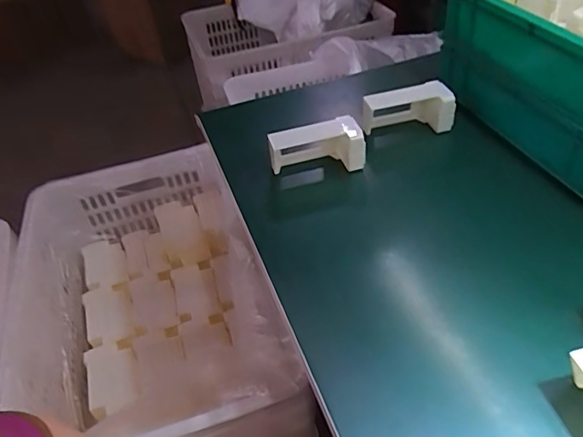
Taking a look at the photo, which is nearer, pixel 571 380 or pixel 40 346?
pixel 571 380

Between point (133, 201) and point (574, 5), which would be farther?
point (133, 201)

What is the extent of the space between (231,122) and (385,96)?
0.248m

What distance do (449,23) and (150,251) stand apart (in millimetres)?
651

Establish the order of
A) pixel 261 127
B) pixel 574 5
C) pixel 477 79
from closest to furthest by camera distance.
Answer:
pixel 574 5 → pixel 477 79 → pixel 261 127

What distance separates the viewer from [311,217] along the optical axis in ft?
1.857

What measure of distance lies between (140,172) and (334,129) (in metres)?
0.449

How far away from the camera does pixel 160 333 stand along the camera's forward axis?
79.7cm

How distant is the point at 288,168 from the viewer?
621mm

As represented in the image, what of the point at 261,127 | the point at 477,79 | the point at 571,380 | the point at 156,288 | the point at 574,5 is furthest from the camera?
the point at 156,288

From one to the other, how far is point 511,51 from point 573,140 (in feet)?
0.443

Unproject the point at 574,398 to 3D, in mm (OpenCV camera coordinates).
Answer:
(216, 137, 374)

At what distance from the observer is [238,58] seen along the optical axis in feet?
3.680

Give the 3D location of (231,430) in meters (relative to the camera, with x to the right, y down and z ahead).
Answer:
(-0.067, 0.238, 0.549)

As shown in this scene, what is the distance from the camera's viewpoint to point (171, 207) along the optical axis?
94.7 cm

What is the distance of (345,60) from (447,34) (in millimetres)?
380

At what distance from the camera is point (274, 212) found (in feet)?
1.934

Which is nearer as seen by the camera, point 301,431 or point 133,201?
point 301,431

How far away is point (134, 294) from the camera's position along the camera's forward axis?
2.894ft

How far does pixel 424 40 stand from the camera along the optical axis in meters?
1.081

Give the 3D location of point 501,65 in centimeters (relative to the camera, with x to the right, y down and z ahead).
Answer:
(25.6, -18.7, 59.6)

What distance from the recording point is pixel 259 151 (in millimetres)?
720
